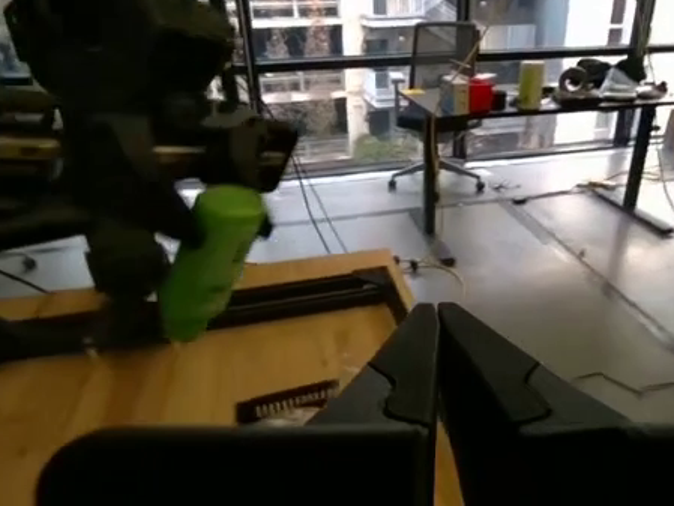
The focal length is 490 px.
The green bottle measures 0.035 m across.
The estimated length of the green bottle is 0.098 m.
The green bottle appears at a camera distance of 0.255 m.
